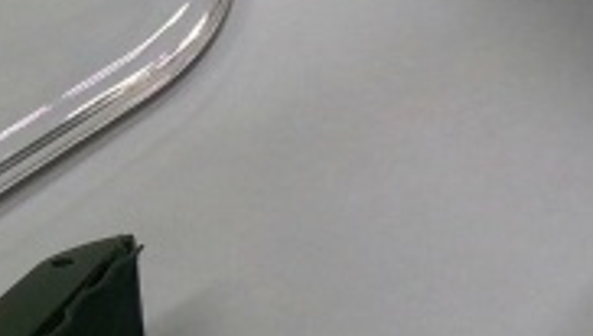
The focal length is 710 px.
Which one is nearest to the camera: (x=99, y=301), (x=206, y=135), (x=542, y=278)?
(x=99, y=301)

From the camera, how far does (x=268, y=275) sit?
110 mm

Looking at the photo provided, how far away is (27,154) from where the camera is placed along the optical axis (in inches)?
4.99

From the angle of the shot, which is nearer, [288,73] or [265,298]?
[265,298]

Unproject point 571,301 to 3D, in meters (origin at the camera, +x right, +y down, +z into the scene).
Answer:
(0.042, 0.020, 0.103)

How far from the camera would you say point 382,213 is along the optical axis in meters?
0.115

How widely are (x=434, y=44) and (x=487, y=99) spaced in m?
0.016

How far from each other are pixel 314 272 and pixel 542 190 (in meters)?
0.040

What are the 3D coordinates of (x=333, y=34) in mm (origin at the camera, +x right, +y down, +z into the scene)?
(8, -25, 138)

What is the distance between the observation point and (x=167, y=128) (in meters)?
0.128

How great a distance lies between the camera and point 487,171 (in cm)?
11.8

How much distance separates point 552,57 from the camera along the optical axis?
0.428 ft

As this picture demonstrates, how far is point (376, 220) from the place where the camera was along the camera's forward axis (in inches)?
4.49

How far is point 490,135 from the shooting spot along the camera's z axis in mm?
122

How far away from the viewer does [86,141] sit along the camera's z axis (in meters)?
0.128

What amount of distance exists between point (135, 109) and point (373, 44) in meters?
0.045

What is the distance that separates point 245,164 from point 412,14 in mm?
46

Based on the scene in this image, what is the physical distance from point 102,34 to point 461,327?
3.46 inches

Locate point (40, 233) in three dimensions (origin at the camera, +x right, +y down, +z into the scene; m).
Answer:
(-0.041, 0.011, 0.118)

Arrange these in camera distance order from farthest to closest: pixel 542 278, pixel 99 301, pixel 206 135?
pixel 206 135, pixel 542 278, pixel 99 301

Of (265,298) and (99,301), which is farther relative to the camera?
(265,298)
